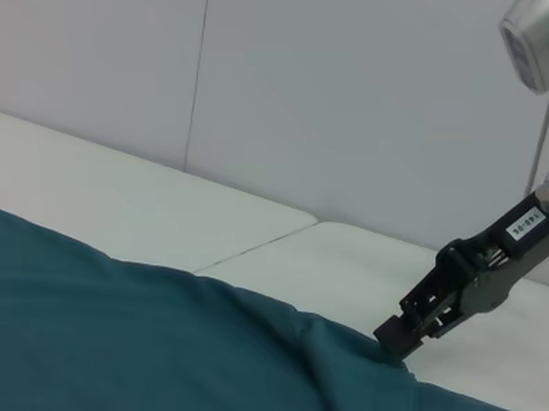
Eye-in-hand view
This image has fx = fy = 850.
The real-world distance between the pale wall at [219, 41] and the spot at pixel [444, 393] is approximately 54.8 centimetres.
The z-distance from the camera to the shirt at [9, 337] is 52.5 centimetres.
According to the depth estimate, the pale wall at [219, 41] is 96.4 centimetres from the camera.
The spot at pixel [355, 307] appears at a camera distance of 68.5 centimetres.
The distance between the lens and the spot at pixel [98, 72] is 105.0 centimetres.
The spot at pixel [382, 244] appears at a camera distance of 86.7 centimetres.
